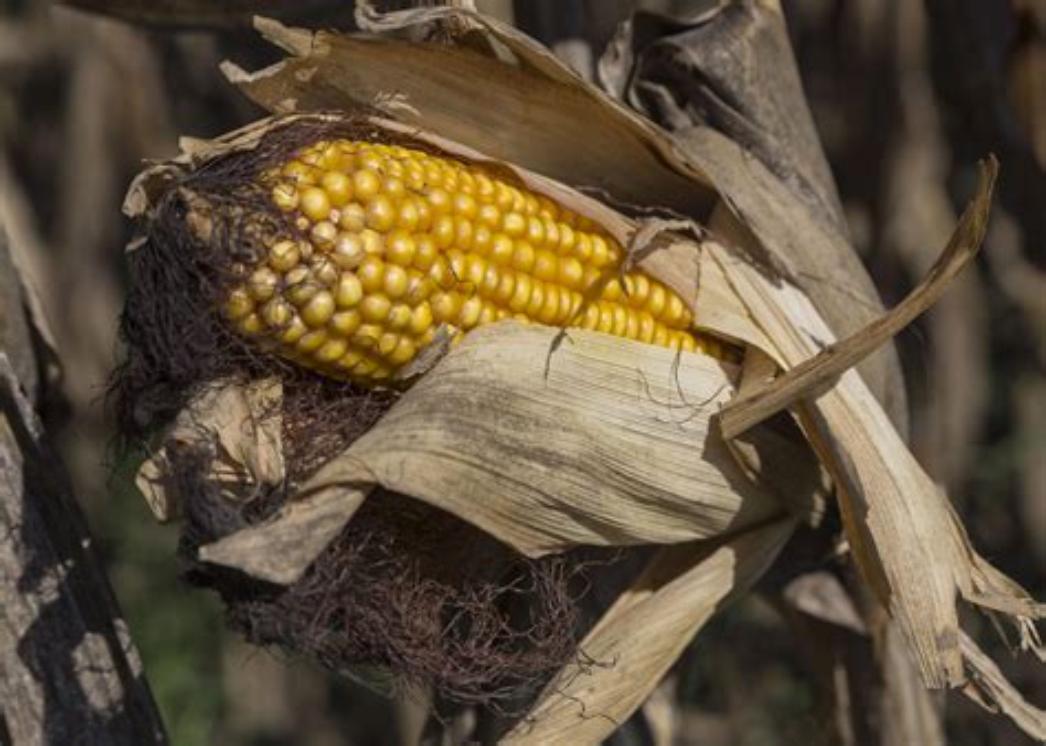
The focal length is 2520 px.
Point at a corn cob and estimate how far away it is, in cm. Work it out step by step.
Location: (429, 265)
Edge pixels: (243, 270), (685, 305)
Apparent span = √((685 - 243)² + (305 - 270)²) = 443 px
Physical span ≈ 10.9 cm
Depth = focal length · physical span / apparent span = 2520 · 10.9 / 443 = 62.0 cm
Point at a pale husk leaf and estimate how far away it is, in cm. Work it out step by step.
Location: (570, 442)
Edge pixels: (327, 464), (817, 473)
Apparent span = √((817 - 327)² + (473 - 464)²) = 490 px
Physical span ≈ 12.5 cm
Depth = focal length · physical span / apparent span = 2520 · 12.5 / 490 = 64.3 cm
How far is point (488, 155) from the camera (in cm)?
67.1
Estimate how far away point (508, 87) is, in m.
0.671
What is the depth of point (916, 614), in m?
0.674
